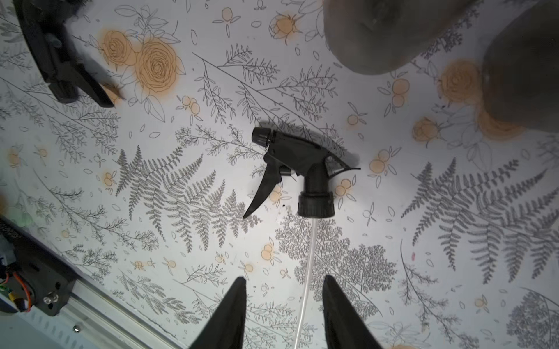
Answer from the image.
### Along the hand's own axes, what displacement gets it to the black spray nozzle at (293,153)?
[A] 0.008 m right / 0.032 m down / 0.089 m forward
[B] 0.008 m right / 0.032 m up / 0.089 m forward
[B]

